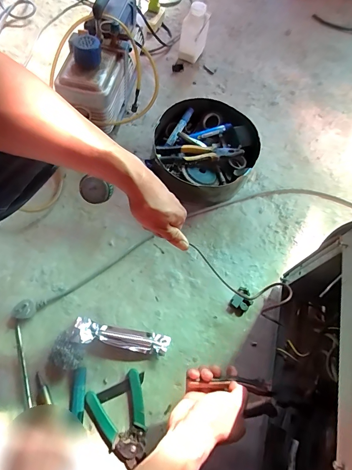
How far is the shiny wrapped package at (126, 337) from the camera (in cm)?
57.3
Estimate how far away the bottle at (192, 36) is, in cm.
90.4
